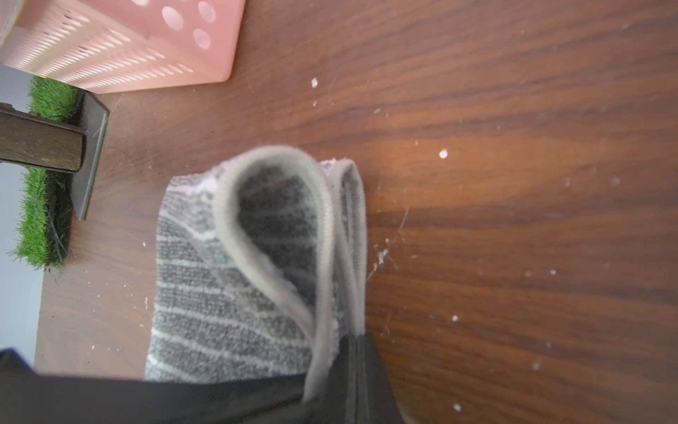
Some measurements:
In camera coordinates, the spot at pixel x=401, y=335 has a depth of 0.095 m.
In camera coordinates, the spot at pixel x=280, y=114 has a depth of 0.139 m.
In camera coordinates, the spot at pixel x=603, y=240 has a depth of 0.067 m.
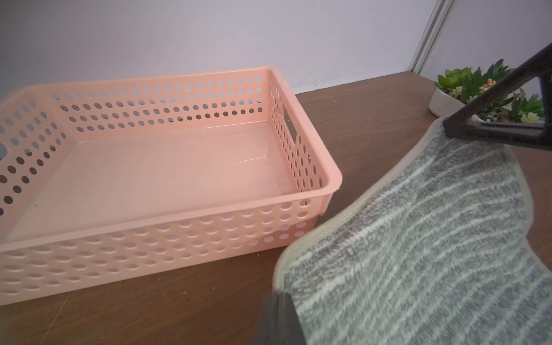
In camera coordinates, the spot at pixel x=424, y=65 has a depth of 0.606 m.
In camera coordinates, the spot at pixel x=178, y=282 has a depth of 0.184 m.
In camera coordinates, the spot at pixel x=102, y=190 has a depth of 0.254 m.
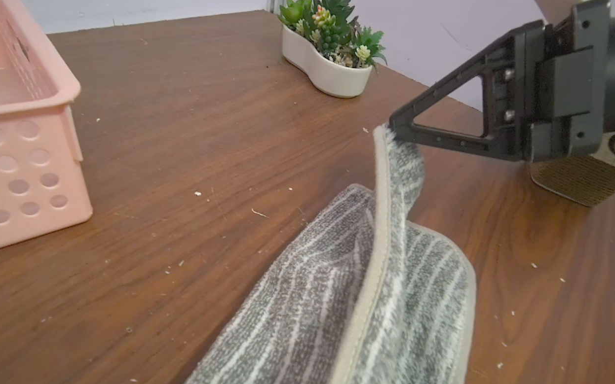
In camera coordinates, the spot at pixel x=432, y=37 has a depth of 0.616 m.
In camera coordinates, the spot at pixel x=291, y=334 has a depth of 0.185 m.
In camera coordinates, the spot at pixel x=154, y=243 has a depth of 0.233 m.
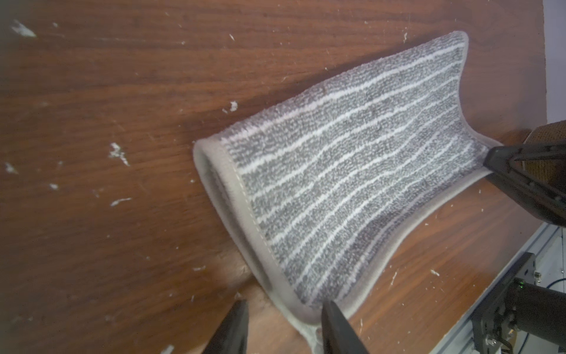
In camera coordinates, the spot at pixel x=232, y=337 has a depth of 0.068 m.
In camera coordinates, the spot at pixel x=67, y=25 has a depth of 0.076 m.
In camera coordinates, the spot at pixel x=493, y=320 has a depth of 0.254 m.
